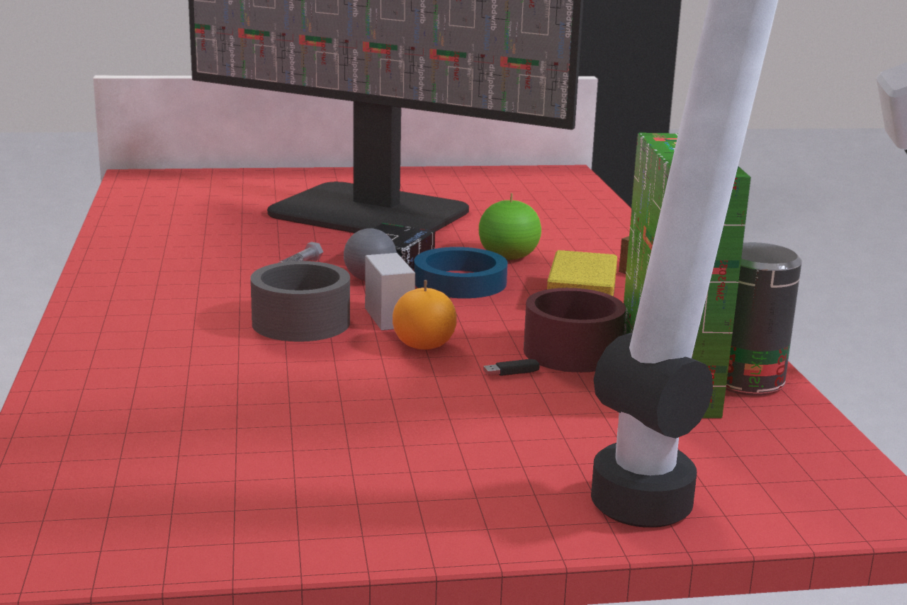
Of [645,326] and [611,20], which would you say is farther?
[611,20]

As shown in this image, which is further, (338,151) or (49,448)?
(338,151)

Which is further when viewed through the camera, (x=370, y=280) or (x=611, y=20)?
(x=611, y=20)

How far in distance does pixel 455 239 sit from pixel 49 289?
8.280ft

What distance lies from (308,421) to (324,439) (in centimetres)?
3.5

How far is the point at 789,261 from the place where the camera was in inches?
40.32

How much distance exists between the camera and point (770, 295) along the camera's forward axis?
3.354 ft

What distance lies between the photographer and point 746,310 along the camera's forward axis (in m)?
1.031

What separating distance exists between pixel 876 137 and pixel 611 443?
551.0 centimetres

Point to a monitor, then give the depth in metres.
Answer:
(391, 74), 1.468 metres

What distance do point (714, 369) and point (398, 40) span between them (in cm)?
64.7

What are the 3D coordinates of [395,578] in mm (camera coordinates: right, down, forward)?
(-37, 177, 779)

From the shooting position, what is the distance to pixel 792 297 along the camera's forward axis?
3.392 ft

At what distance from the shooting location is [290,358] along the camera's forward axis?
1105 mm

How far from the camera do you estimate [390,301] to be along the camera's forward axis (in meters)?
1.167

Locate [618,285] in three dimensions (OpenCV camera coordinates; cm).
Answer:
(18.0, -1.9, 131.9)

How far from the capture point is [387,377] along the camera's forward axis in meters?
1.073

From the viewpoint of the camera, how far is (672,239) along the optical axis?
80.3 centimetres
